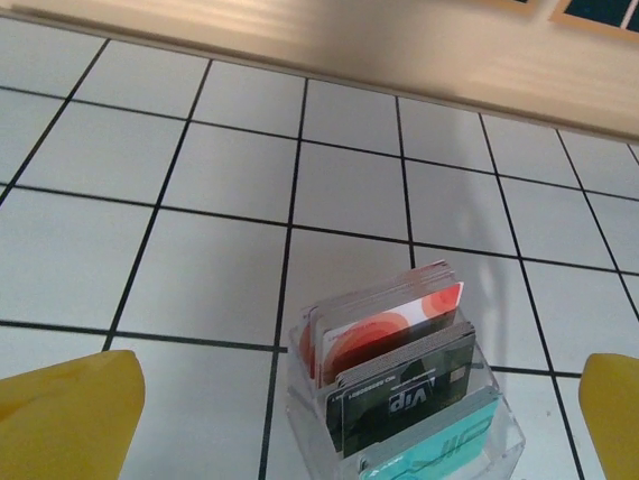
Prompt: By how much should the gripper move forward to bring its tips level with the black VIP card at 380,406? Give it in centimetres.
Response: 9

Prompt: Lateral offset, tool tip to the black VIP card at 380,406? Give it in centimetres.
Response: 1 to the right

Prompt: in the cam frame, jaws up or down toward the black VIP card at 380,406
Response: down

